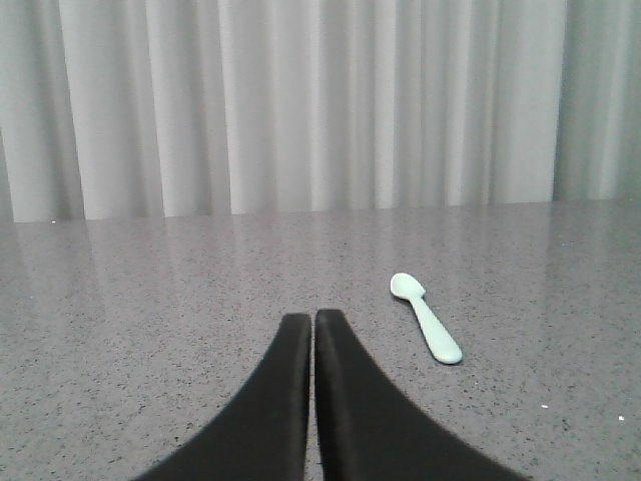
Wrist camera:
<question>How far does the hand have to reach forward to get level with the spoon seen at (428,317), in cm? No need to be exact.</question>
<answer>The spoon seen at (428,317): 27 centimetres.</answer>
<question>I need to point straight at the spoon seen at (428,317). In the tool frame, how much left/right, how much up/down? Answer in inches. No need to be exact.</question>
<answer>Shift 4 inches to the right and 7 inches down.</answer>
